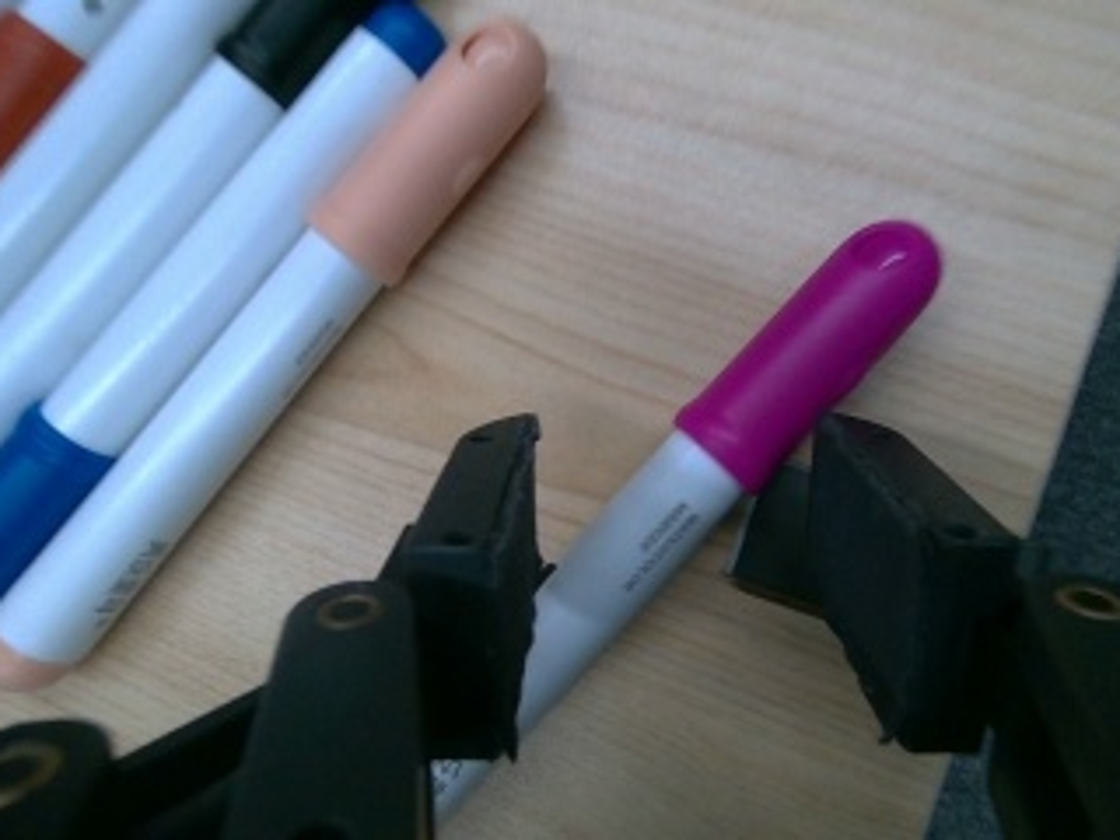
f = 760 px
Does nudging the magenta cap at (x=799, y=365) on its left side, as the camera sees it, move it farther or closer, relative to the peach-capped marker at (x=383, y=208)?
farther

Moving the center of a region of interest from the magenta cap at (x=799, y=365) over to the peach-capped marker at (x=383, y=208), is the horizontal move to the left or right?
left

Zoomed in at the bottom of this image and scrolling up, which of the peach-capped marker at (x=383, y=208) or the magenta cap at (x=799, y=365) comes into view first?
the magenta cap

